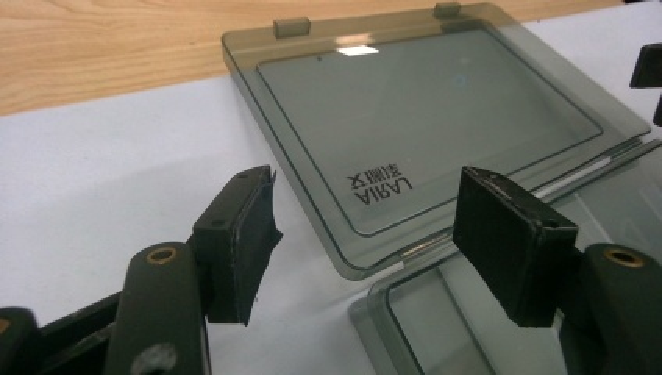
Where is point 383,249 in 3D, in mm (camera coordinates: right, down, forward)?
(23, 27, 149)

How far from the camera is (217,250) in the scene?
69mm

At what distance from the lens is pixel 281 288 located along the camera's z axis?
135mm

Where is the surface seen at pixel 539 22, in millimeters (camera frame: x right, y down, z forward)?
(168, -134, 272)

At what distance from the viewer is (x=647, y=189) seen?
0.22 metres

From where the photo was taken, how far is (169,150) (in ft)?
0.48

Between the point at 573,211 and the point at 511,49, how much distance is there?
127 millimetres

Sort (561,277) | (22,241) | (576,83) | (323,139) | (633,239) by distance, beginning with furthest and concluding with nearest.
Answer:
1. (576,83)
2. (633,239)
3. (323,139)
4. (22,241)
5. (561,277)

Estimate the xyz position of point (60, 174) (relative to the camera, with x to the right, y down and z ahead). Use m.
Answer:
(-0.106, -0.005, 0.131)

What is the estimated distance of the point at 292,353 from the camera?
12.6 cm

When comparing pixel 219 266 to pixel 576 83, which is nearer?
pixel 219 266

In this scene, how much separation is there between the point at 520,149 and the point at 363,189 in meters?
0.11

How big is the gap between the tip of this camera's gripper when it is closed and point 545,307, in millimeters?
59

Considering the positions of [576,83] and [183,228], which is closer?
[183,228]

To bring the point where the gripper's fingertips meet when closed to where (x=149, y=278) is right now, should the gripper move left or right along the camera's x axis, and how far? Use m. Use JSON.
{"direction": "left", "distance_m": 0.042}

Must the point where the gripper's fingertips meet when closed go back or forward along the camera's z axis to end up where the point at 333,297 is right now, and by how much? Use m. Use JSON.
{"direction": "forward", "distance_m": 0.027}

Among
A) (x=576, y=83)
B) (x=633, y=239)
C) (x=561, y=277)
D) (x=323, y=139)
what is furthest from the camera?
(x=576, y=83)

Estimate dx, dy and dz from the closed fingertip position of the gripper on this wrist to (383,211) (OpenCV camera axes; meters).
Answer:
(0.015, 0.009, 0.047)

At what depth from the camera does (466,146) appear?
0.19m

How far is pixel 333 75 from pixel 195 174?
93mm

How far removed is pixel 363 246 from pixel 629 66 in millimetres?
293

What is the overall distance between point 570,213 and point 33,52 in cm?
29.9

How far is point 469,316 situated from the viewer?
14.9cm

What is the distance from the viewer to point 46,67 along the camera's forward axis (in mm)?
170

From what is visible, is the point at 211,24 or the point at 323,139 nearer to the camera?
the point at 323,139

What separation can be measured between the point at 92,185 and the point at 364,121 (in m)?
0.13

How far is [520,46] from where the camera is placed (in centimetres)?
25.0
